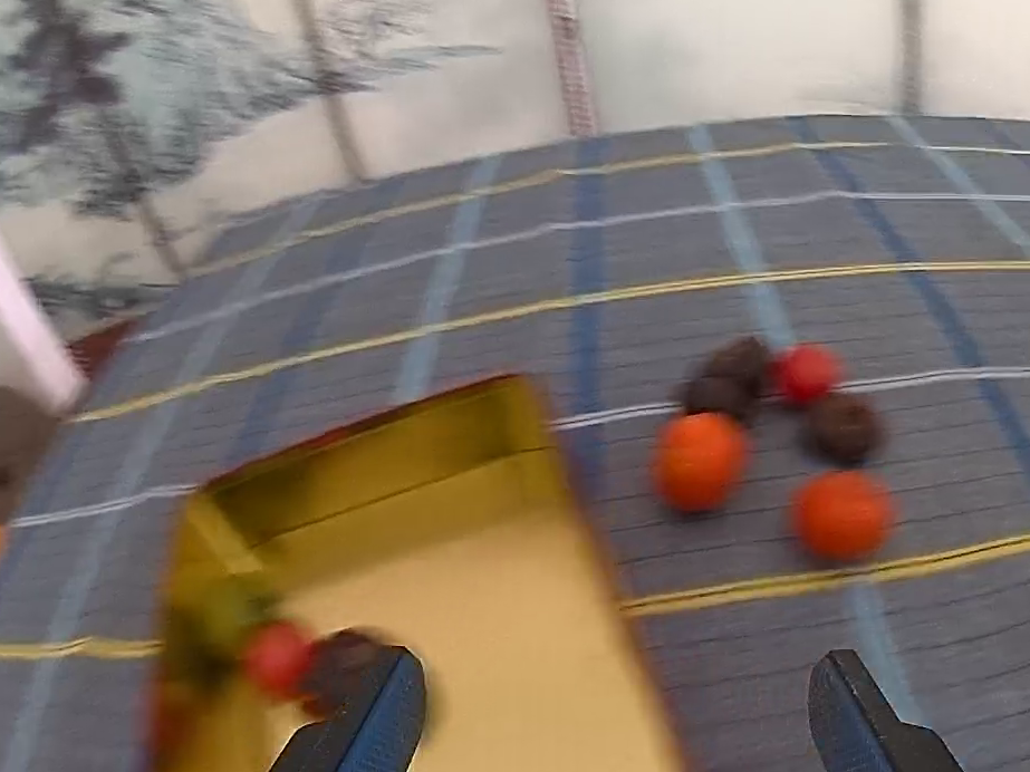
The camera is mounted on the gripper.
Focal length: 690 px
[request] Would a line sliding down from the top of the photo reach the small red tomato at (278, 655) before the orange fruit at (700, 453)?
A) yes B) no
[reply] B
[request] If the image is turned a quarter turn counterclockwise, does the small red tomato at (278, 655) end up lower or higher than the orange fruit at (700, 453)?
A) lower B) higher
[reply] A
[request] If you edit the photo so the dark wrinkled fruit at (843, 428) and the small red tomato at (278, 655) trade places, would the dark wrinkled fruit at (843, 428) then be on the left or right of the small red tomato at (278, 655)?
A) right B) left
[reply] B
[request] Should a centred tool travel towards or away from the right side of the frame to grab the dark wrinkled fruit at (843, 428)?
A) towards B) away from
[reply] A
